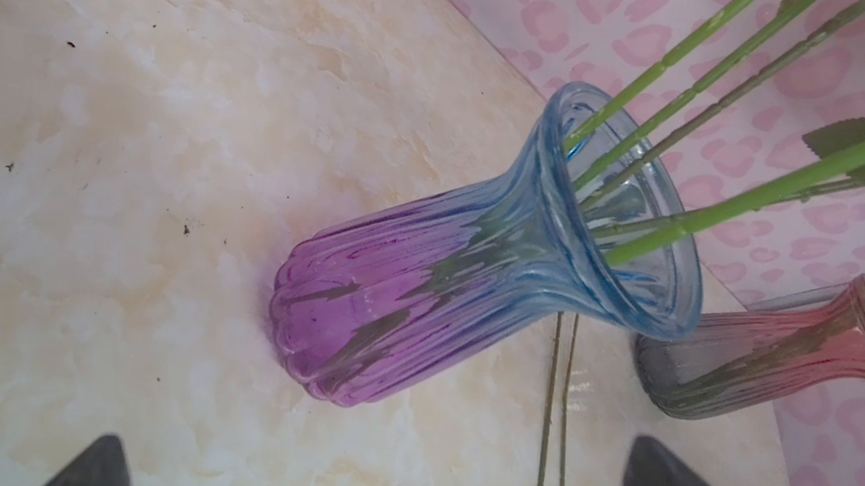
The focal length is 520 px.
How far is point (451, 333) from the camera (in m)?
0.249
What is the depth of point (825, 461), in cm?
75.1
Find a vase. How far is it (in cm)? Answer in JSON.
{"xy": [428, 277], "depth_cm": 24.4}
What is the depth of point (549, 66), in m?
0.702
